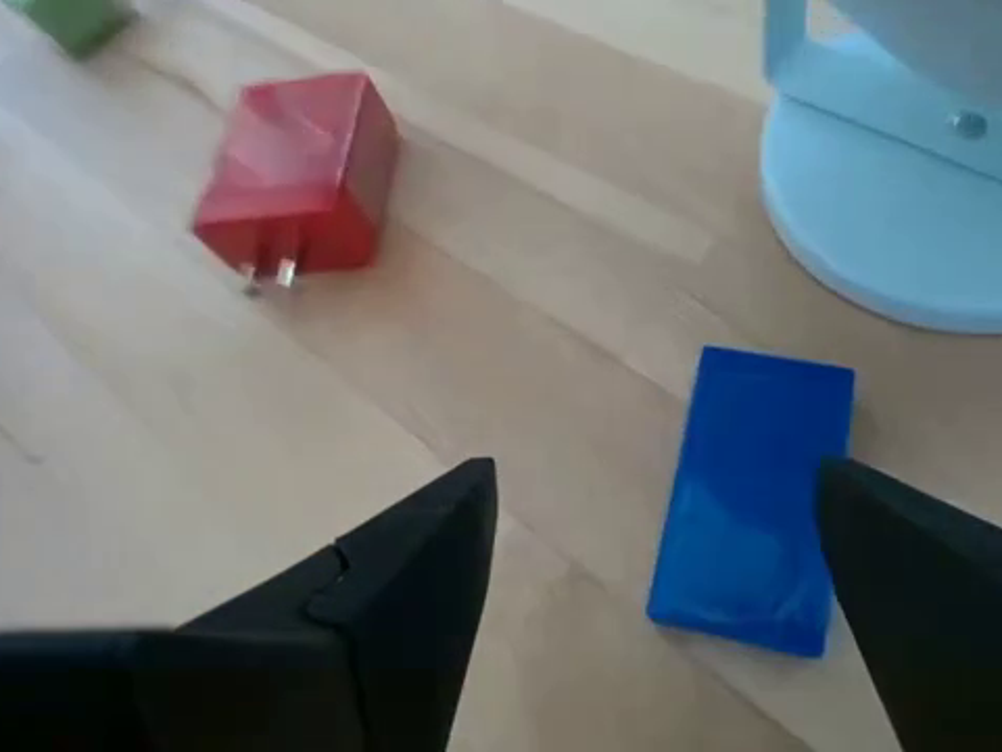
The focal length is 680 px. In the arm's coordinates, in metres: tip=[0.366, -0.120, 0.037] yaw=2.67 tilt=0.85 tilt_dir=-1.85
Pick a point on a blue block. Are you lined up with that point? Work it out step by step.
Blue block: at (740, 588)
Going straight down, the gripper lands at: (687, 538)
Gap right in the image ~ 0.010 m
Gap up in the image ~ -0.011 m
Image right, in the arm's axes = (cos(yaw), sin(yaw)) = (cos(2.67), sin(2.67)) = (-0.891, 0.454)
Image up, in the arm's axes = (-sin(yaw), cos(yaw)) = (-0.454, -0.891)
Move = gap right * image right + gap up * image up = 0.010 * (-0.891, 0.454) + (-0.011) * (-0.454, -0.891) = (-0.004, 0.014) m
Target = tip + move = (0.366, -0.120) + (-0.004, 0.014) = (0.362, -0.106) m
Distance to move = sqrt((-0.004)**2 + 0.014**2) = 0.015 m
Lined up (within 0.02 m)? 0.015 < 0.02, so yes
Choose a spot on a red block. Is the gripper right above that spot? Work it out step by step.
Red block: at (291, 209)
Going straight down, the gripper lands at: (687, 538)
Gap right in the image ~ -0.103 m
Gap up in the image ~ 0.091 m
Image right, in the arm's axes = (cos(yaw), sin(yaw)) = (cos(2.67), sin(2.67)) = (-0.891, 0.454)
Image up, in the arm's axes = (-sin(yaw), cos(yaw)) = (-0.454, -0.891)
Move = gap right * image right + gap up * image up = -0.103 * (-0.891, 0.454) + 0.091 * (-0.454, -0.891) = (0.050, -0.128) m
Target = tip + move = (0.366, -0.120) + (0.050, -0.128) = (0.416, -0.248) m
Distance to move = sqrt(0.050**2 + (-0.128)**2) = 0.137 m
Lined up (within 0.02 m)? 0.137 >= 0.02, so no
